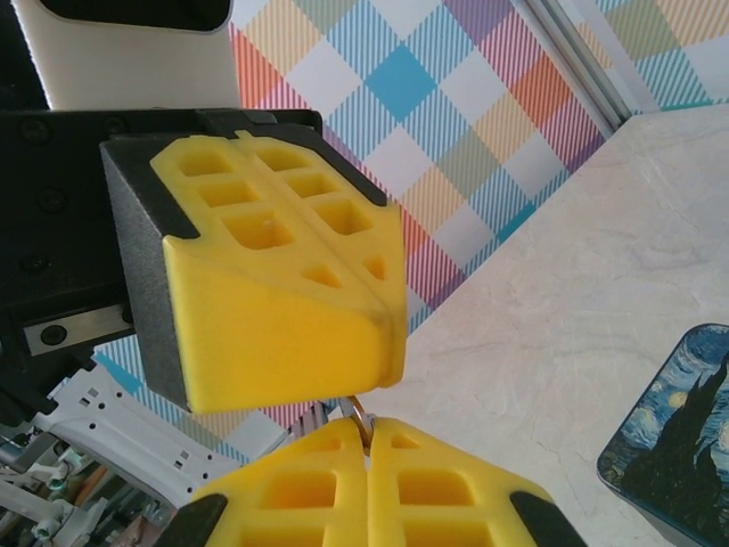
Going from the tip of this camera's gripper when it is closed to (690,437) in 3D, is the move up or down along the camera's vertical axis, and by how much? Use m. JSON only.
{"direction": "down", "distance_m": 0.058}

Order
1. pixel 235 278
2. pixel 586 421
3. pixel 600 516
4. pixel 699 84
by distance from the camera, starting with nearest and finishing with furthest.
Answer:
pixel 235 278, pixel 600 516, pixel 586 421, pixel 699 84

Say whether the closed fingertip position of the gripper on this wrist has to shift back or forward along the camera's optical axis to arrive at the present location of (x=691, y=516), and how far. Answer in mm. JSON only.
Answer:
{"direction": "forward", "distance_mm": 135}

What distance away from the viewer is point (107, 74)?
0.105 m

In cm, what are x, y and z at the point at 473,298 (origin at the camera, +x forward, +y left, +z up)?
(68.1, -17.4, -3.5)

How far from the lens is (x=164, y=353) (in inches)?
3.45

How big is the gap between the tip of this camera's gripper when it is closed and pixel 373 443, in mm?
15

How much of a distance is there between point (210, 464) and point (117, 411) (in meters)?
0.108

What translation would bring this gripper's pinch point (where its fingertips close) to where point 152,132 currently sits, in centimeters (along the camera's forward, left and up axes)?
(1.7, 5.3, 7.0)

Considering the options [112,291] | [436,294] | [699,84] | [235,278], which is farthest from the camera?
[436,294]

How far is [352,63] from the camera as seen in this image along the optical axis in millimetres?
692

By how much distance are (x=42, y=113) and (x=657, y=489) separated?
0.319 m

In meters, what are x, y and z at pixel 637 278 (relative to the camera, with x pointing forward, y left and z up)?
(0.470, -0.294, -0.004)

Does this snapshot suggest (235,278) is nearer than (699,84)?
Yes

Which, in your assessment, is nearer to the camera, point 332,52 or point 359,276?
point 359,276

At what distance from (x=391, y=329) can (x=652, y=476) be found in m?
0.266

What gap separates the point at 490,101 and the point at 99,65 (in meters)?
0.741

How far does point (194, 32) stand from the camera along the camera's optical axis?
0.365 feet

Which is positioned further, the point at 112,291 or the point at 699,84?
the point at 699,84

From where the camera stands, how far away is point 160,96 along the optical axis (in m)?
0.114

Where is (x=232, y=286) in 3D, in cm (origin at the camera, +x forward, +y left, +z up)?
(7.0, 2.0, -0.2)

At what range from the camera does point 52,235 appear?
0.104 metres

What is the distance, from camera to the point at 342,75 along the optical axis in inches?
27.32

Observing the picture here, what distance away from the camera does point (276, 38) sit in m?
0.664

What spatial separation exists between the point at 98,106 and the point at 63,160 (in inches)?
0.67

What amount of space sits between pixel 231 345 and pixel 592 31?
2.707 feet

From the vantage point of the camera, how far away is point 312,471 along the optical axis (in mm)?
71
